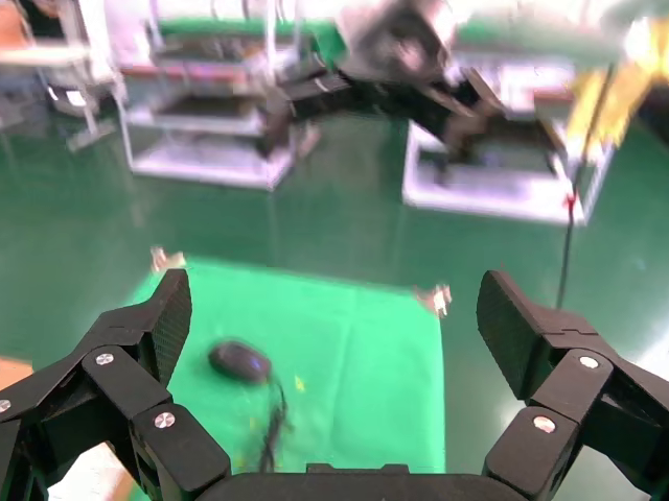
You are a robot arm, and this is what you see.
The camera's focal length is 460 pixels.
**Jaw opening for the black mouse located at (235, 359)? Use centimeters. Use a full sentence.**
The width of the black mouse located at (235, 359) is 5.2 centimeters.

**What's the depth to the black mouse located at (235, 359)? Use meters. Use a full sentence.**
The black mouse located at (235, 359) appears at a camera distance of 0.677 meters.

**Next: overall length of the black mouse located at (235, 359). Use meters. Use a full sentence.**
The longest visible dimension of the black mouse located at (235, 359) is 0.096 meters.

